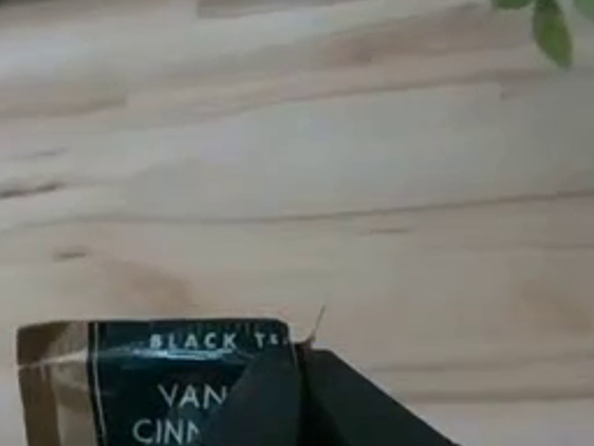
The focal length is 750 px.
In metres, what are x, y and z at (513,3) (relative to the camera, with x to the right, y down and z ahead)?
(0.067, -0.068, 0.244)

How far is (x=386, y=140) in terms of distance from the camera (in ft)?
0.92

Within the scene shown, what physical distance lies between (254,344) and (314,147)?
7.19 inches

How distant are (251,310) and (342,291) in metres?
0.03

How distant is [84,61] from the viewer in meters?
0.34

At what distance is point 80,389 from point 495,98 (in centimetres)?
21.9

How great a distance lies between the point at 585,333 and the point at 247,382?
0.506 feet

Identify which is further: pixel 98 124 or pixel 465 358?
pixel 98 124

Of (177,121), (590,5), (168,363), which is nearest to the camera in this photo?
(168,363)

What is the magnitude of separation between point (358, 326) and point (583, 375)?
2.48 inches

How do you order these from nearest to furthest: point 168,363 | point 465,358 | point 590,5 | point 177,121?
point 168,363 < point 590,5 < point 465,358 < point 177,121

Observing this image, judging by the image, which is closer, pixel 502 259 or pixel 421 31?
pixel 502 259

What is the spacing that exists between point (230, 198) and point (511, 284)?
0.10 m

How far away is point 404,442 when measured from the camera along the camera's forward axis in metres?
0.08

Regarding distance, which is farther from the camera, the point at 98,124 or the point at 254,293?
the point at 98,124

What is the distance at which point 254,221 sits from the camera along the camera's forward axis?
0.26m

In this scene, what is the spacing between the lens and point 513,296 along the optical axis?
0.755 feet

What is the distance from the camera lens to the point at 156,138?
0.983ft

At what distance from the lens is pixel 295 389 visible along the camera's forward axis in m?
0.09

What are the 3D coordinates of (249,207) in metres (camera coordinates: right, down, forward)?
(-0.018, -0.005, 0.268)

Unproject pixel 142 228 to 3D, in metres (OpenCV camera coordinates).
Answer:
(-0.056, 0.002, 0.268)

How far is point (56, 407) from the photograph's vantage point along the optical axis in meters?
0.11

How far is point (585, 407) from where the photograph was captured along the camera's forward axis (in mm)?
205
